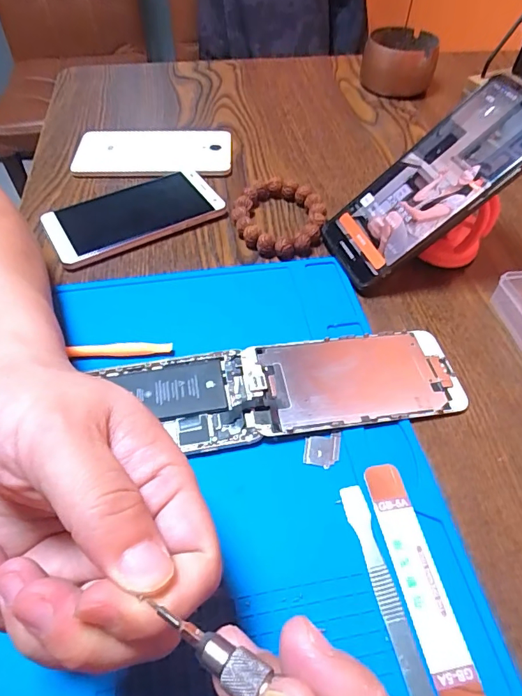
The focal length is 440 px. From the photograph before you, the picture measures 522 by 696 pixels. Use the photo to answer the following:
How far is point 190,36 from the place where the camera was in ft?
3.438

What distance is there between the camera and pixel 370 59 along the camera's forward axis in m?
0.530

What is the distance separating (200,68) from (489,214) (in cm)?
46.7

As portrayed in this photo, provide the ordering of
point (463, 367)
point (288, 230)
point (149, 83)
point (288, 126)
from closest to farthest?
point (463, 367), point (288, 230), point (288, 126), point (149, 83)

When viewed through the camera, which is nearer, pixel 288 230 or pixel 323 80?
pixel 288 230

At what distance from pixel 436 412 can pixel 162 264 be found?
0.227 m

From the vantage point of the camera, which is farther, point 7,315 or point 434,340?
point 434,340

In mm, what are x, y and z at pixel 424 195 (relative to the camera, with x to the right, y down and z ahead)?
(118, -110, 315)

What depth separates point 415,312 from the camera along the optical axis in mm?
321

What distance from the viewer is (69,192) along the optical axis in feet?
1.328

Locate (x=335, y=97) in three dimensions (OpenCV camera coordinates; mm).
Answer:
(95, -316, 553)

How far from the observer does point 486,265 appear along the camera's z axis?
357mm

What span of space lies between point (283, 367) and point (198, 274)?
0.360 ft

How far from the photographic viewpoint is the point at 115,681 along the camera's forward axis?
0.609 ft

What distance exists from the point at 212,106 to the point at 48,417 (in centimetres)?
48.2

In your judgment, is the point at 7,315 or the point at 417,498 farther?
the point at 417,498

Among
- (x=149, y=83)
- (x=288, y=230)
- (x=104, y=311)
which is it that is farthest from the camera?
(x=149, y=83)

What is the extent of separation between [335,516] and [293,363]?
0.096 metres

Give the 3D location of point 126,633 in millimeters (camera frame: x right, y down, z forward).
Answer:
(-39, 82, 126)

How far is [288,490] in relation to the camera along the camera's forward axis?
0.240 m

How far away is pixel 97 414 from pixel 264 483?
0.115m

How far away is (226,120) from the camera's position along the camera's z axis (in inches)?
19.68

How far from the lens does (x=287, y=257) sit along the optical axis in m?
0.351
